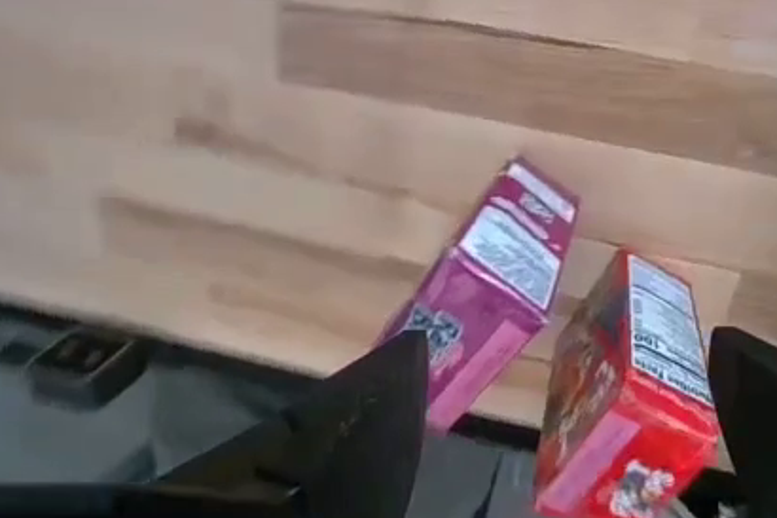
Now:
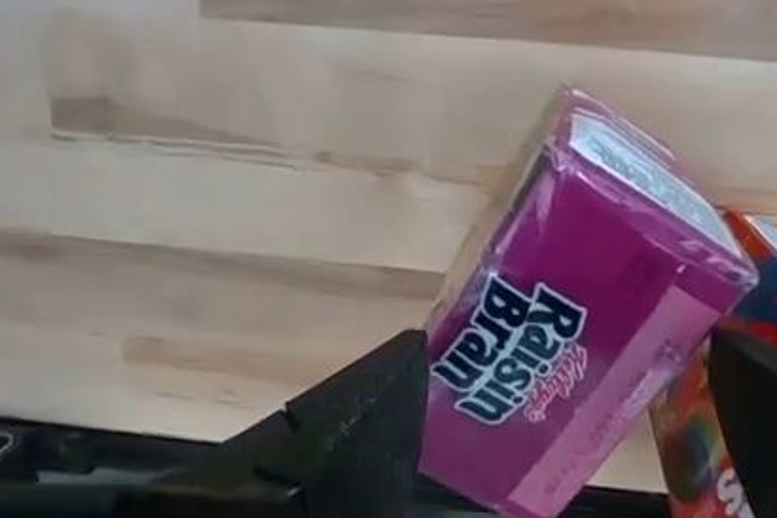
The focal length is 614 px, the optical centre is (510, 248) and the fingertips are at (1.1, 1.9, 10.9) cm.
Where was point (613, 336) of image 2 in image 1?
[475, 341]
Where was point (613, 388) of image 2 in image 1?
[474, 366]
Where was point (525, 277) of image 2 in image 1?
[433, 306]
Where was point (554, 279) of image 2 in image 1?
[447, 309]
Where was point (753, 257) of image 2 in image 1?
[616, 286]
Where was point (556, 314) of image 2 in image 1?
[447, 326]
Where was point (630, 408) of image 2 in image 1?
[483, 378]
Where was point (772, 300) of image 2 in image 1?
[611, 320]
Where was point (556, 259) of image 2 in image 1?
[448, 299]
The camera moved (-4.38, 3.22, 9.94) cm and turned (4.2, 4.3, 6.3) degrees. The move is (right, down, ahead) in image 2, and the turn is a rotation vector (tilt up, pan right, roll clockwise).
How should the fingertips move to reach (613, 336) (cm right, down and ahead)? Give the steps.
Same point in image 1: (475, 341)
Lens distortion: small
Corrected for the turn = (475, 341) rotated by (-4.2, -4.3, -6.3) degrees = (441, 394)
Disparity in x = 441 - 613 = -172 px
Pixels from centre = 441 - 510 = -69 px
Depth = (focal length × move right - pixels from centre × move ahead) / disparity = (614 × (-4.38) - (-69) × 9.94) / (-172) = (-2689.32 - (-685.86)) / (-172) = -2003.46 / (-172) = 11.6 cm
Right of the camera = (x - centre x) × depth / focal length = (613 - 510) × 11.6 / 614 = 1.9 cm
Down from the camera = (y - centre y) × depth / focal length = (336 - 248) × 11.6 / 614 = 1.7 cm
From the fingertips = (right, down, depth) - fingertips = (1.9, 1.7, 11.6) - (1.1, 1.9, 10.9) = (0.8, -0.2, 0.7) cm
Between the fingers? maybe
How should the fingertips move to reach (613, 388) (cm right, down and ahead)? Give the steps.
Same point in image 1: (474, 366)
Lens distortion: small
Corrected for the turn = (474, 366) rotated by (-4.2, -4.3, -6.3) degrees = (443, 420)
Disparity in x = 443 - 613 = -170 px
Pixels from centre = 443 - 510 = -67 px
Depth = (focal length × move right - pixels from centre × move ahead) / disparity = (614 × (-4.38) - (-67) × 9.94) / (-170) = (-2689.32 - (-665.98)) / (-170) = -2023.34 / (-170) = 11.9 cm
Right of the camera = (x - centre x) × depth / focal length = (613 - 510) × 11.9 / 614 = 2.0 cm
Down from the camera = (y - centre y) × depth / focal length = (388 - 248) × 11.9 / 614 = 2.7 cm
From the fingertips = (right, down, depth) - fingertips = (2.0, 2.7, 11.9) - (1.1, 1.9, 10.9) = (0.9, 0.8, 1.0) cm
Between the fingers? maybe
